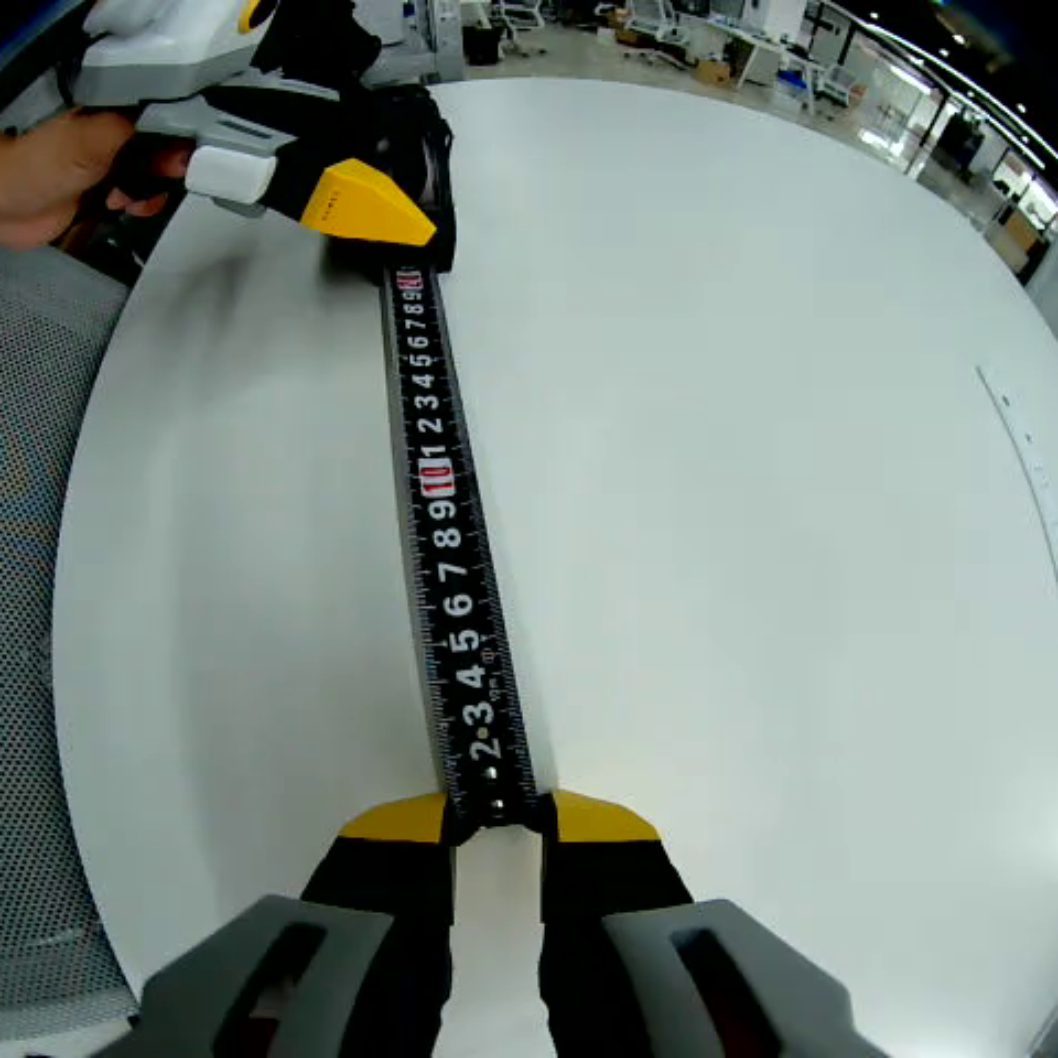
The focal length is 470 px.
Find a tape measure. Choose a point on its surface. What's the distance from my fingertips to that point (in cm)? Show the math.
Where the fingertips would meet: pixel (514, 775), depth ≈ 12.5 cm
Tape measure: pixel (459, 627), depth ≈ 11.8 cm
Forward = object depth - fingertip depth = 11.8 - 12.5 = -0.7 cm
Right of the fingertips ≈ -1.4 cm
Down from the fingertips ≈ -4.5 cm
Straight-line distance = √(forward² + right² + down²) = √((-0.7)² + (-1.4)² + (-4.5)²) = 4.8 cm
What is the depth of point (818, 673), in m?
0.131
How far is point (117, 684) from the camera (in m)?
0.133
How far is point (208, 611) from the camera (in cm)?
14.0
